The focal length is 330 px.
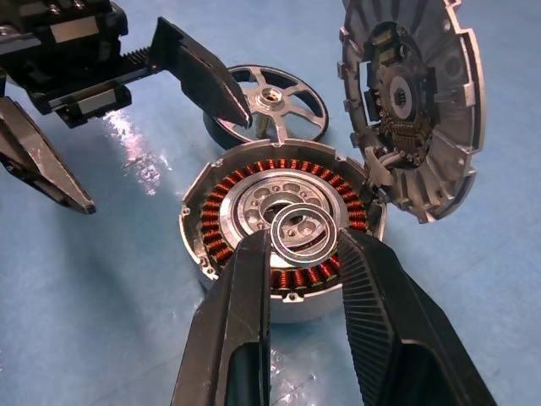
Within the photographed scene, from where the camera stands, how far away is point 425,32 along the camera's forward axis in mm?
100

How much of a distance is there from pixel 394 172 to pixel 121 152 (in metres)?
0.187

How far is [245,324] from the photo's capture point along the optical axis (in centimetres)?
6.4

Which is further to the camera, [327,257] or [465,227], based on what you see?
[465,227]

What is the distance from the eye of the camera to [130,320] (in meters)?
0.159

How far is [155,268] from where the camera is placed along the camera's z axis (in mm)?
177

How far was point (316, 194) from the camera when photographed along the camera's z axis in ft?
0.547

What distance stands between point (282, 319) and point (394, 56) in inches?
4.35

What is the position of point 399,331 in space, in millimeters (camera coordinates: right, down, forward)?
(24, 24, 61)

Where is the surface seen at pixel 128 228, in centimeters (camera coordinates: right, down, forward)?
(-7.9, 1.5, 19.5)

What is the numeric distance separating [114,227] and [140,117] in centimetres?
11.0

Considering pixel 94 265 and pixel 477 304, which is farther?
pixel 94 265

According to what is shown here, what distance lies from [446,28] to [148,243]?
6.51 inches

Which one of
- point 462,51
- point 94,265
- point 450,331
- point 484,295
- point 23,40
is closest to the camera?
point 450,331

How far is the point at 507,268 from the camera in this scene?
0.166m

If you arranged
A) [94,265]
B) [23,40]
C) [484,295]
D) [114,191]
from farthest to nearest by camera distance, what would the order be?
[114,191]
[94,265]
[484,295]
[23,40]

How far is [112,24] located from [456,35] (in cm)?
14.5

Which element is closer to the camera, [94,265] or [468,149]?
[468,149]

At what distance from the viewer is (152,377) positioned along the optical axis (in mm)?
143

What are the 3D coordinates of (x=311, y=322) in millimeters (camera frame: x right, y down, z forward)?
(21, 55, 155)

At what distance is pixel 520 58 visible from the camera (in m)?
0.302

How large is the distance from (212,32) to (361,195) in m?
0.277

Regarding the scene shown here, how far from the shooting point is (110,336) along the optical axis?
0.155 m
